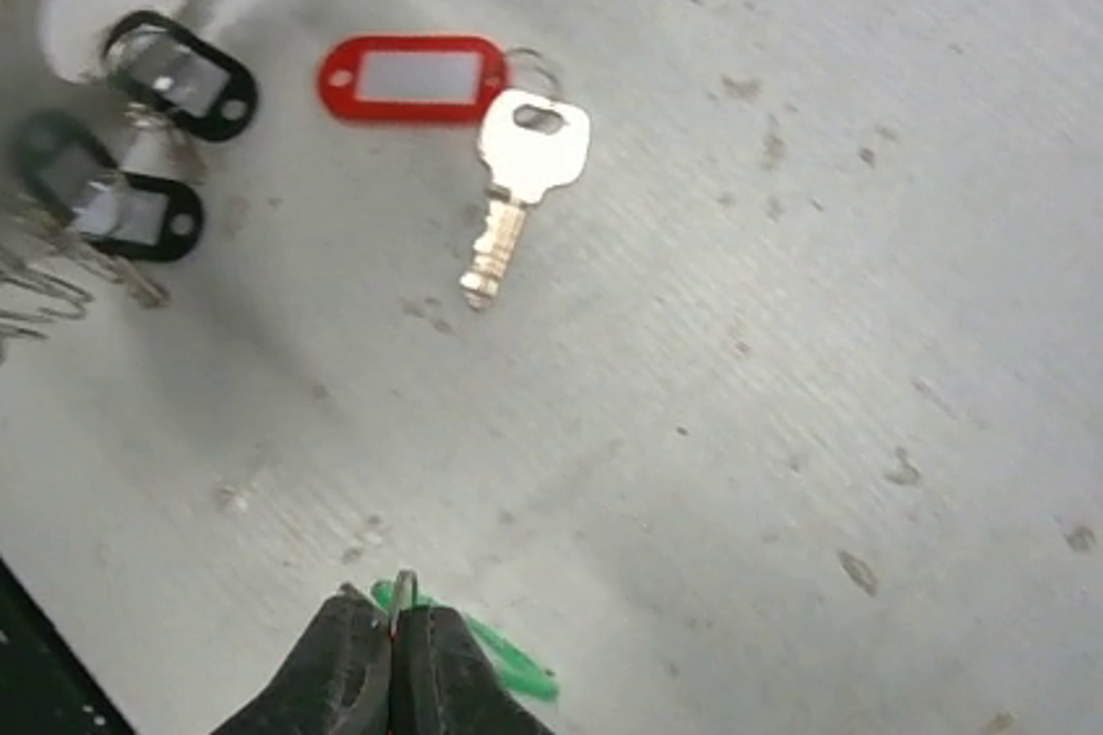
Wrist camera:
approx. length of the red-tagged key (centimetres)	5
